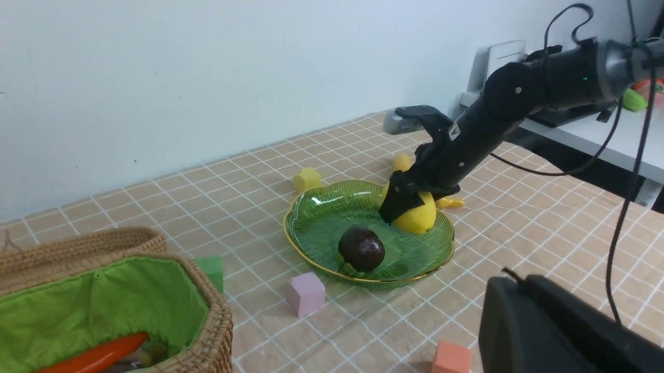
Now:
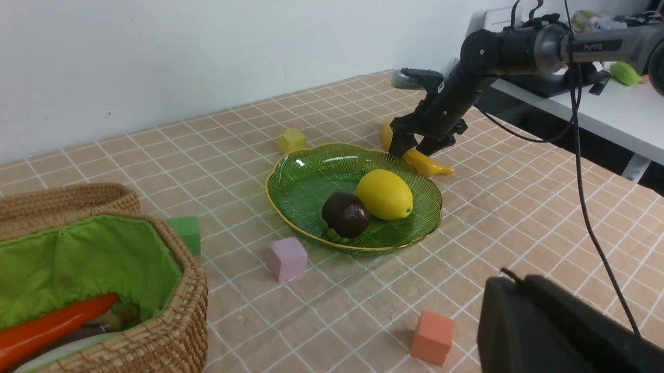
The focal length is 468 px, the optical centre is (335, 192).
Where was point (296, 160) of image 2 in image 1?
[312, 198]
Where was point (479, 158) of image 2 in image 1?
[490, 187]
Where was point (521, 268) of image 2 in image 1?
hidden
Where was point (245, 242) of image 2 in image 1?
[265, 279]
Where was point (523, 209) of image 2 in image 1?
[534, 239]
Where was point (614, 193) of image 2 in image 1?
[627, 216]
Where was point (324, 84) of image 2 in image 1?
[336, 124]
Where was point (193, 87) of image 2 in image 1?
[213, 133]
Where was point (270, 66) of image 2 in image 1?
[284, 110]
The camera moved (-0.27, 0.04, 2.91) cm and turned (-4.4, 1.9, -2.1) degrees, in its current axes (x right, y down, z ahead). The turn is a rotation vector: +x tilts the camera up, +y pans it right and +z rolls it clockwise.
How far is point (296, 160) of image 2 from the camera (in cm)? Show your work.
In image 1: (312, 198)
Lens distortion: small
Corrected for the turn = (312, 198) rotated by (4.4, -1.9, 2.1) degrees = (297, 161)
Disparity in x = 297 - 296 = 1 px, too small to triangulate
Estimated depth ≈ 71.2 cm
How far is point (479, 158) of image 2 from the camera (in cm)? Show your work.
In image 1: (490, 187)
Lens distortion: small
Corrected for the turn = (490, 187) rotated by (4.4, -1.9, 2.1) degrees = (474, 157)
Disparity in x = 474 - 479 = -5 px, too small to triangulate
Estimated depth ≈ 90.0 cm
